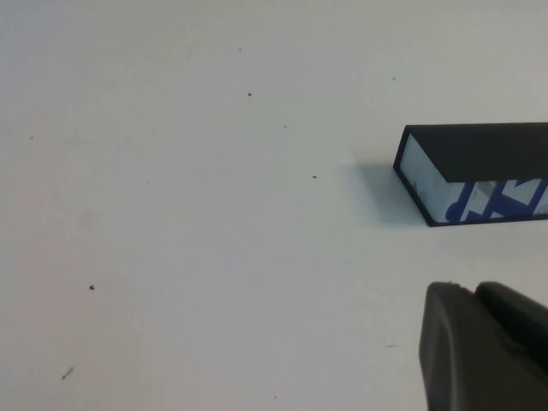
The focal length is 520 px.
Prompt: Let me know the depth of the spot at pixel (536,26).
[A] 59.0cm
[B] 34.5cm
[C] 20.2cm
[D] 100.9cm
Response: [A] 59.0cm

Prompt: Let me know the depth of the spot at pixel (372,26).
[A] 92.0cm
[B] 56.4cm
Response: [B] 56.4cm

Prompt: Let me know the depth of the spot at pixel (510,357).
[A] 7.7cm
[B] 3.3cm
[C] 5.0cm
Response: [A] 7.7cm

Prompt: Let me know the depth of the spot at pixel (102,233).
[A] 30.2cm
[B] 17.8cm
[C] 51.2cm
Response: [A] 30.2cm

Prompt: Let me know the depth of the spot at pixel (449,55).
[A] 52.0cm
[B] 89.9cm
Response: [A] 52.0cm

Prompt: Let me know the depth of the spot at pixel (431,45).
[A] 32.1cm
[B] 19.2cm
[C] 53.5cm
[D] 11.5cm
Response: [C] 53.5cm

